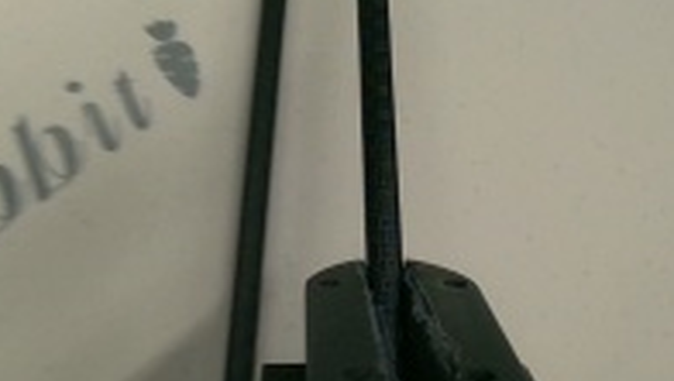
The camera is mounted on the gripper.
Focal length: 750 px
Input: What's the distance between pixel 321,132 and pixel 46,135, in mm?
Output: 56 mm
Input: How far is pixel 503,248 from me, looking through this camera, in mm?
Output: 155 mm
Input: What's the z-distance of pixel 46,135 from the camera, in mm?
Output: 148 mm
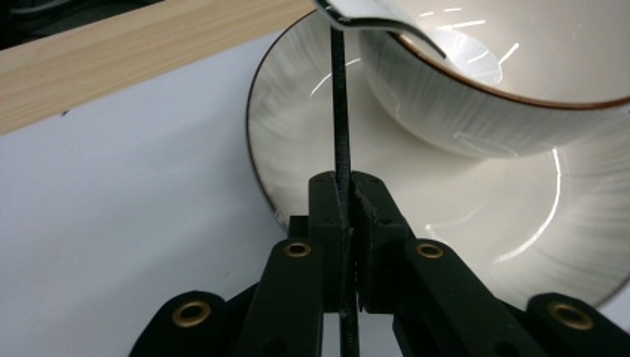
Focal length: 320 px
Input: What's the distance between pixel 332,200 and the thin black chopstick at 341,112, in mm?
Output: 37 mm
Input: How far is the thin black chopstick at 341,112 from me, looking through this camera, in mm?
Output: 112 mm
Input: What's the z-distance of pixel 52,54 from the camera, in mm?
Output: 220 mm
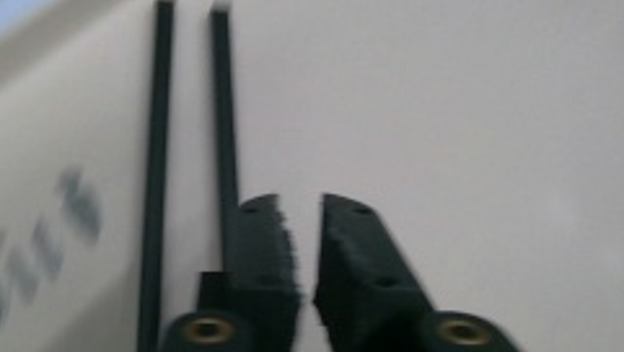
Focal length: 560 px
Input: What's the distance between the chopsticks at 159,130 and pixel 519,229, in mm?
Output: 110 mm
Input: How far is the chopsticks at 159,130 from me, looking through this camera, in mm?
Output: 159 mm
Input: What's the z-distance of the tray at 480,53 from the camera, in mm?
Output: 206 mm
